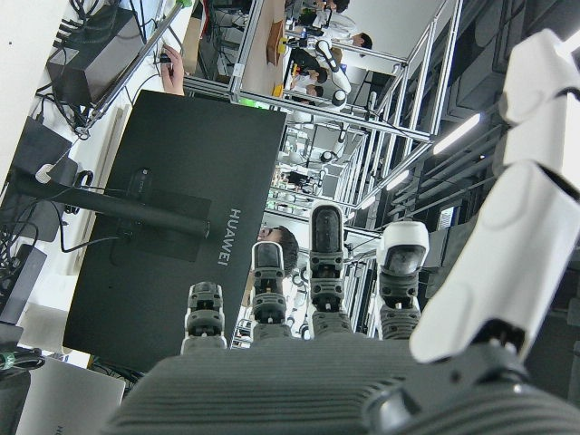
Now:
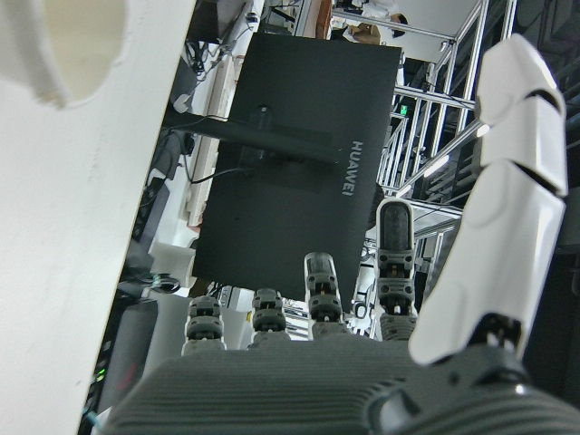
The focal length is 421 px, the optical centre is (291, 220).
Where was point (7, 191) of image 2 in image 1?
out of view
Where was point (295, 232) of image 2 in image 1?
[170, 303]
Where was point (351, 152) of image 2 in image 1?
[228, 220]
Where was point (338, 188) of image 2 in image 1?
[215, 256]
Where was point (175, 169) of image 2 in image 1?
[56, 230]
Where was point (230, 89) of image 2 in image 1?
hidden
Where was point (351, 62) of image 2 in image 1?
[234, 126]
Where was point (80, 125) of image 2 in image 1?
out of view
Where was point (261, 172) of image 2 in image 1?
[139, 238]
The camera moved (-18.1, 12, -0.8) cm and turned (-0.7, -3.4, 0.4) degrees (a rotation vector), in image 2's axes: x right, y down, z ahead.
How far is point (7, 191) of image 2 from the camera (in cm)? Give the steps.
In image 1: out of view, so can't triangulate
Depth ≈ 33.7 cm
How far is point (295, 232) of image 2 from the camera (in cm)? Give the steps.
In image 1: (170, 303)
Lens distortion: small
Corrected for the turn = (170, 303) rotated by (0.7, 3.4, -0.4) degrees = (197, 297)
Parallax in x = 197 − 295 = -98 px
Pixels from centre = 197 − 291 = -94 px
Depth = (focal length × move right − pixels from centre × move ahead) / parallax = (421 × (-18.1) − (-94) × (-0.8)) / (-98) = (-7620.1 − 75.2) / (-98) = -7695.3 / (-98) = 78.5 cm
